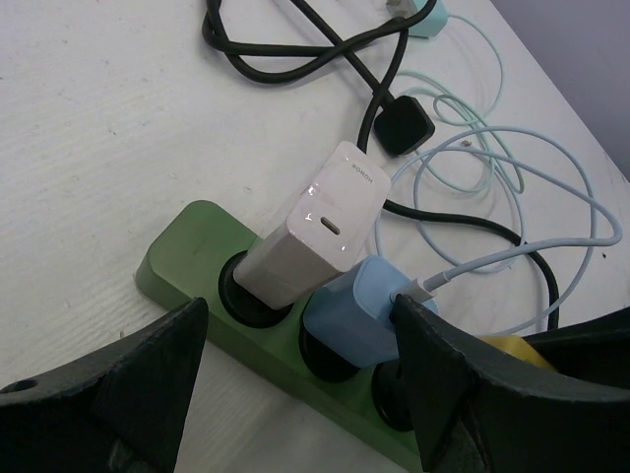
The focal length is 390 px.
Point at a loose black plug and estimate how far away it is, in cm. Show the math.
Location: (404, 126)
Edges: (386, 102), (416, 147)
Apparent span = √((416 - 386)² + (147 - 102)²) = 54 px
Actual span ≈ 4.0 cm
Depth = focal length · actual span / apparent span = 390 · 4.0 / 54 = 28.9 cm
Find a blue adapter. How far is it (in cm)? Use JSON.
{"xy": [349, 310], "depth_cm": 14.9}
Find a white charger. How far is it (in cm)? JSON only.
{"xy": [315, 232], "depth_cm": 13.0}
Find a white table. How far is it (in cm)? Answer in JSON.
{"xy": [98, 118], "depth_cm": 19.6}
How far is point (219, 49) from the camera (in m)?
0.23
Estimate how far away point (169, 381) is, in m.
0.11
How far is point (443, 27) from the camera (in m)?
0.40
